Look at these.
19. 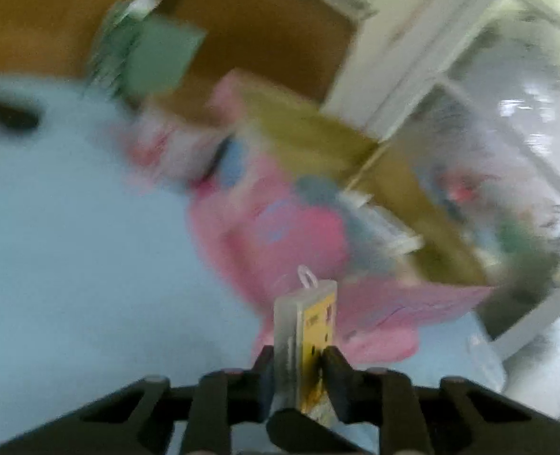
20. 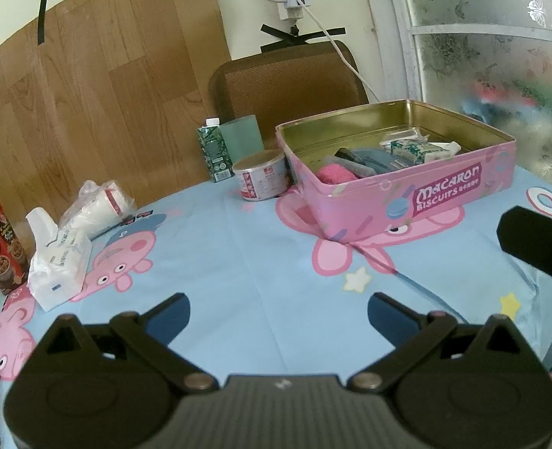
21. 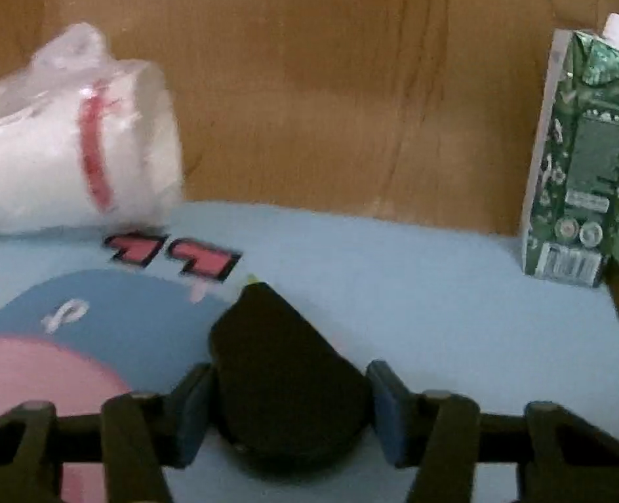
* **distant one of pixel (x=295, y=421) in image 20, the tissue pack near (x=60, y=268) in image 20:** the tissue pack near (x=60, y=268) in image 20
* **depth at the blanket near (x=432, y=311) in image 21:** 0.19 m
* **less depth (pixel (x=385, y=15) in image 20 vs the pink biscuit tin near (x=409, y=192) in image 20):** the pink biscuit tin near (x=409, y=192) in image 20
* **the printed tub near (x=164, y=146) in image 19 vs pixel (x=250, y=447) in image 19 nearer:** pixel (x=250, y=447) in image 19
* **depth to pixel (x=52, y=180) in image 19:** 0.23 m
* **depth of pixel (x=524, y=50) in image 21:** 0.24 m
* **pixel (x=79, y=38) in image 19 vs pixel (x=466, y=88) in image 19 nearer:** pixel (x=79, y=38) in image 19
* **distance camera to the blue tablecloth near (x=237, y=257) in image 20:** 0.33 m
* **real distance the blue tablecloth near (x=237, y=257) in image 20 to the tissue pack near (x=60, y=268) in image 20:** 0.27 m
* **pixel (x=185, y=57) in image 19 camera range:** 0.40 m
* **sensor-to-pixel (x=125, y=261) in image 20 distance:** 0.39 m
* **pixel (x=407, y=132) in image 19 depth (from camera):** 0.71 m
